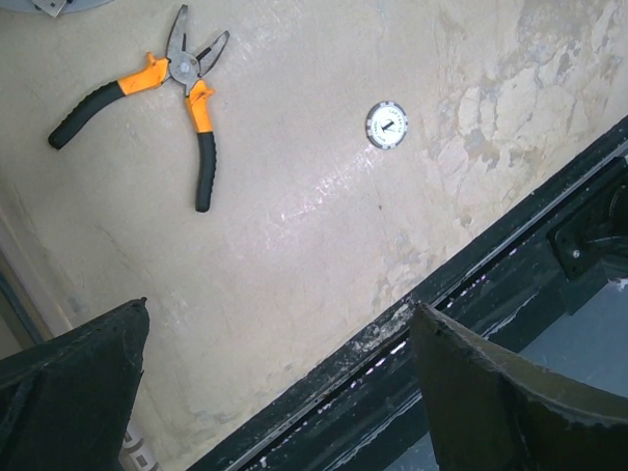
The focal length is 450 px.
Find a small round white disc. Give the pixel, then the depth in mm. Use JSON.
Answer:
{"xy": [388, 123], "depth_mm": 386}

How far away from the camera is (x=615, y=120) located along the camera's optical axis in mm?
490

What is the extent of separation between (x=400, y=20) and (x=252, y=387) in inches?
13.42

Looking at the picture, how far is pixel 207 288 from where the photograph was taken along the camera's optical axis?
1.187ft

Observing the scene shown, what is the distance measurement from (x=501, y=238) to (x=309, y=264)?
0.702 feet

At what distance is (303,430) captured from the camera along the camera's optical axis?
424 millimetres

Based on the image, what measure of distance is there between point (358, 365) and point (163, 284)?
0.669ft

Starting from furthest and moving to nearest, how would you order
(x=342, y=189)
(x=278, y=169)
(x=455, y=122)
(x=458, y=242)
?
(x=458, y=242), (x=455, y=122), (x=342, y=189), (x=278, y=169)

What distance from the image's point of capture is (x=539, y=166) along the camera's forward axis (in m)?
0.463

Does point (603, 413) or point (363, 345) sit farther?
point (363, 345)

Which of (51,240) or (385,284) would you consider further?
(385,284)

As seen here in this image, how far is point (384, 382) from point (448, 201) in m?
0.189

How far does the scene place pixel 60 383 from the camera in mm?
90

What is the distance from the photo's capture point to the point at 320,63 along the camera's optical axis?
0.356 metres

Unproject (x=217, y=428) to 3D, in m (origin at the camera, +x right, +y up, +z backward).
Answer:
(-0.086, -0.173, -0.393)

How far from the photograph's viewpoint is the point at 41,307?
0.216 m

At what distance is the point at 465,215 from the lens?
442 mm

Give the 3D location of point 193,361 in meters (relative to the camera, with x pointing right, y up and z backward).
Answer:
(-0.101, -0.106, -0.371)
